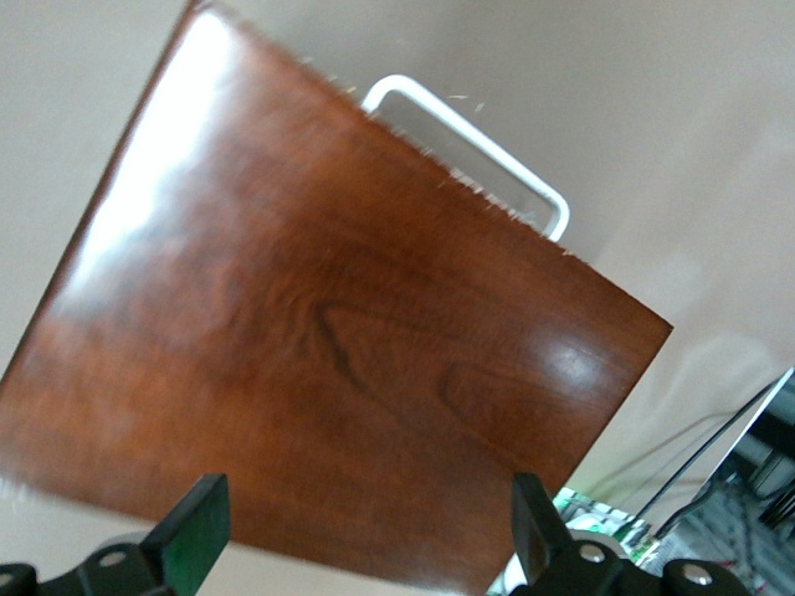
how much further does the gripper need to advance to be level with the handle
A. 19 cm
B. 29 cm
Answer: B
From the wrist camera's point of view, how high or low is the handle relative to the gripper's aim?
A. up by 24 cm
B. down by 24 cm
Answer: A
